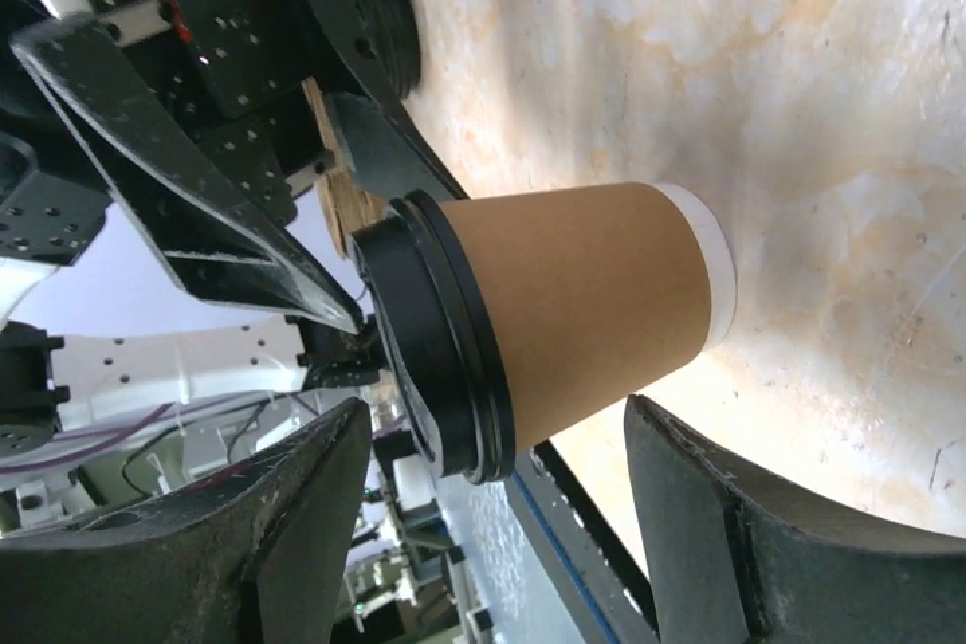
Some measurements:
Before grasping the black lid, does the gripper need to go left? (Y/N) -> Y
